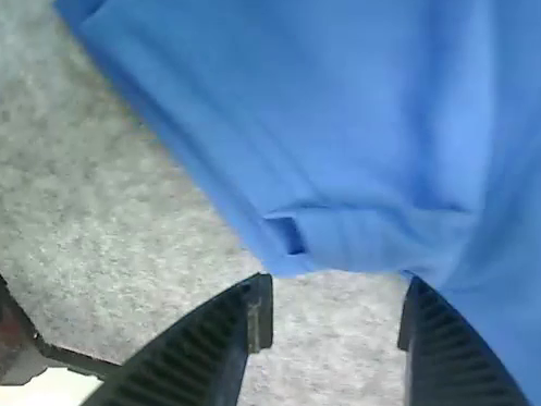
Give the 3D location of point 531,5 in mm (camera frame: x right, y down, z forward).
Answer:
(66, -50, 121)

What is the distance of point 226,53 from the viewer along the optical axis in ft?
0.47

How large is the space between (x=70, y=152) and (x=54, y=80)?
0.03m

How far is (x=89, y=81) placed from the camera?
155 mm

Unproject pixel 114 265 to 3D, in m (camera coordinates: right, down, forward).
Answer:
(-0.061, 0.025, 0.199)

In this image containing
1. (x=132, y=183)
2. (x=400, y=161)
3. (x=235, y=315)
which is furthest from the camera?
(x=132, y=183)

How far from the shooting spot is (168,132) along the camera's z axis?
159mm

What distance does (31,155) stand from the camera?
174 millimetres

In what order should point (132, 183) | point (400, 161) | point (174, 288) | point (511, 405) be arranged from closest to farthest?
point (511, 405), point (400, 161), point (132, 183), point (174, 288)

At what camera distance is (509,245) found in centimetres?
16.1

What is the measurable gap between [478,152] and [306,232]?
0.06m

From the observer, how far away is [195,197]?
0.568ft

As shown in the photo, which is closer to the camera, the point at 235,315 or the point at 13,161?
the point at 235,315

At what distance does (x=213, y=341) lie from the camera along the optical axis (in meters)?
0.11

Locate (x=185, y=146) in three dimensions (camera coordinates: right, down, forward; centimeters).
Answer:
(-2.7, -1.8, 16.1)

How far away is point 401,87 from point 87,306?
6.24 inches

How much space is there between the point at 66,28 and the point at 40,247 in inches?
3.59

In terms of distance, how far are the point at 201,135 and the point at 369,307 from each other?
92mm

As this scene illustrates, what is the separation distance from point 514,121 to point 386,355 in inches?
4.40

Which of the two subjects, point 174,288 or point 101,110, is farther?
point 174,288

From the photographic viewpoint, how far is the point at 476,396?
0.09 metres

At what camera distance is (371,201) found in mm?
162

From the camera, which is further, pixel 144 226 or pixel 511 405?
pixel 144 226
